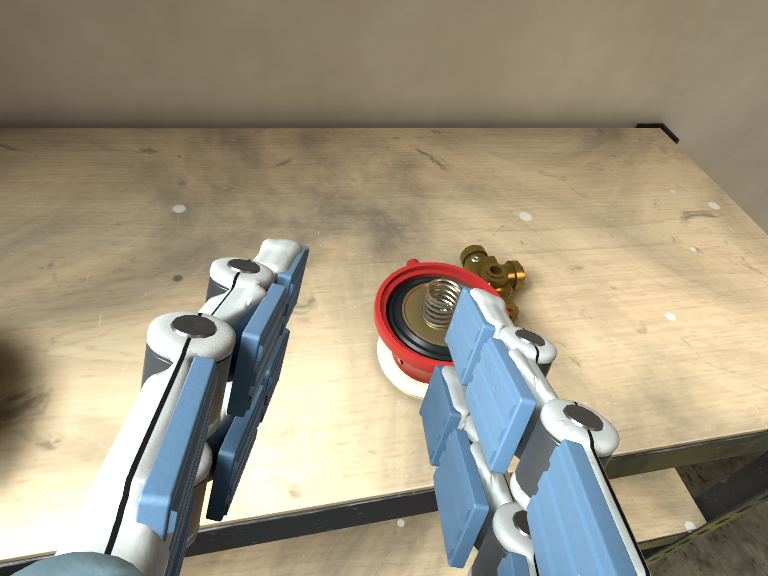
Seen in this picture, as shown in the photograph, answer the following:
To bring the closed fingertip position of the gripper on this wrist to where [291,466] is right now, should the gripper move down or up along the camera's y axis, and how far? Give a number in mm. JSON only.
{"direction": "down", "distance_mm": 83}

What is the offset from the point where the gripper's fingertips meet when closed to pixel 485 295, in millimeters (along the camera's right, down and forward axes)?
(35, -20, 6)

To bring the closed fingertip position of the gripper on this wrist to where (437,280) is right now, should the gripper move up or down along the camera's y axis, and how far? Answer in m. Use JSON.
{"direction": "up", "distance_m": 0.026}

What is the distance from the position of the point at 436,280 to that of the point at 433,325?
1.08 inches

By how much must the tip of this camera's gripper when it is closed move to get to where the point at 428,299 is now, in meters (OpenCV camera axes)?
(0.031, -0.015, 0.160)

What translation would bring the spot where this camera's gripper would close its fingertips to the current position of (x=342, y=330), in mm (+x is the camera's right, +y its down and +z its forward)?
(-25, 9, 230)

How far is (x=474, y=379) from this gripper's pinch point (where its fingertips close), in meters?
0.032

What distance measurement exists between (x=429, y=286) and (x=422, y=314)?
0.021 metres

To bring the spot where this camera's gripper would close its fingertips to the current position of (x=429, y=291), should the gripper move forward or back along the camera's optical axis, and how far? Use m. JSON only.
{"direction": "forward", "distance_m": 0.172}

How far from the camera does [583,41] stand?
0.551m

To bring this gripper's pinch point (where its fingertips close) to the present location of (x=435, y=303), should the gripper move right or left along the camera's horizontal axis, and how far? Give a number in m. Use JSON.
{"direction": "right", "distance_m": 0.035}

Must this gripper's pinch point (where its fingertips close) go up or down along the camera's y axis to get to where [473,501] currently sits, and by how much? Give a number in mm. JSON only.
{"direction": "down", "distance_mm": 25}

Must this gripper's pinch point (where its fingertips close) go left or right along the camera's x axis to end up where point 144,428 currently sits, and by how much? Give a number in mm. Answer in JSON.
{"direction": "left", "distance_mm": 27}

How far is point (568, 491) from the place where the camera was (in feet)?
0.276

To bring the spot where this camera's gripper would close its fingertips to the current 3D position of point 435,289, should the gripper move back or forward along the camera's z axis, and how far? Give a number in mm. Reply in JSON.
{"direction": "forward", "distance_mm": 174}

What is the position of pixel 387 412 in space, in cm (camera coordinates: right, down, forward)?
(0.2, 8.1, 33.7)

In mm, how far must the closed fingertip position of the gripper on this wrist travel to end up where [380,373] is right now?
212

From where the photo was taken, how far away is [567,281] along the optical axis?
1.451 ft

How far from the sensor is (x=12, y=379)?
0.319 meters

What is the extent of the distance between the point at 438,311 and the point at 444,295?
0.072 feet
